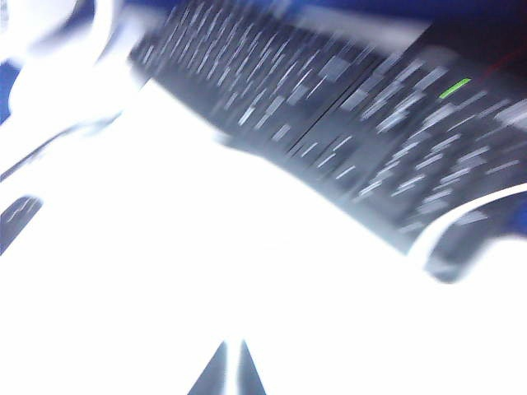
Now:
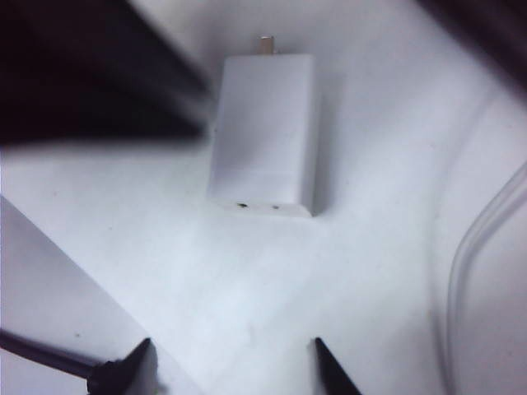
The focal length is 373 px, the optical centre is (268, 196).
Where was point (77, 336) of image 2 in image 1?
out of view
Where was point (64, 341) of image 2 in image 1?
out of view
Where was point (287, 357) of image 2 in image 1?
out of view
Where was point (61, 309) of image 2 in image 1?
out of view
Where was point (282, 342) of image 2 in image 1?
out of view
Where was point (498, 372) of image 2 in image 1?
out of view
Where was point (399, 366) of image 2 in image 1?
out of view
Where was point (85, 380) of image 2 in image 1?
out of view
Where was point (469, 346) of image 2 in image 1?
out of view
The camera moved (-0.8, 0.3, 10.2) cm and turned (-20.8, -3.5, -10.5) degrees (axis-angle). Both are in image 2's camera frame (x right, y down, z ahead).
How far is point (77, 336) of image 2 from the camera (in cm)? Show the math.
Same point in image 1: out of view, so can't triangulate
Estimated depth ≈ 24.8 cm
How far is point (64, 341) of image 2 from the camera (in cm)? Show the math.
Same point in image 1: out of view, so can't triangulate
Estimated depth ≈ 25.1 cm
